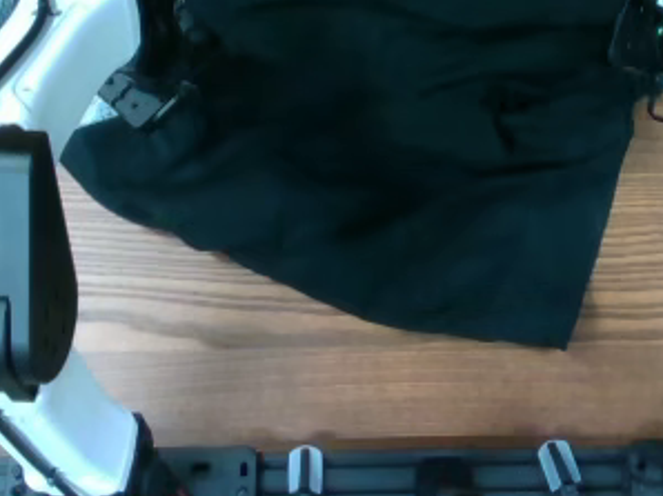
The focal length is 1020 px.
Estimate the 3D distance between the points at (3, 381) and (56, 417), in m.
0.09
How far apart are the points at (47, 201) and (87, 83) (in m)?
0.12
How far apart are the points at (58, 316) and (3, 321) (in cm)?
3.3
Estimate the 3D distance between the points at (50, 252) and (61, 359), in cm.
6.0
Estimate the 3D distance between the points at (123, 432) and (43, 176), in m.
0.28
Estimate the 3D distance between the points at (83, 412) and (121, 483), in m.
0.09
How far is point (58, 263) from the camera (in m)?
0.49
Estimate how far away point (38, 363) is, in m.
0.47
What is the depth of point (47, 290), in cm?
47.8
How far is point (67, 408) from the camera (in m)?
0.58
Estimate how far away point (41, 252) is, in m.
0.47
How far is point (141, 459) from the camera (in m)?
0.70
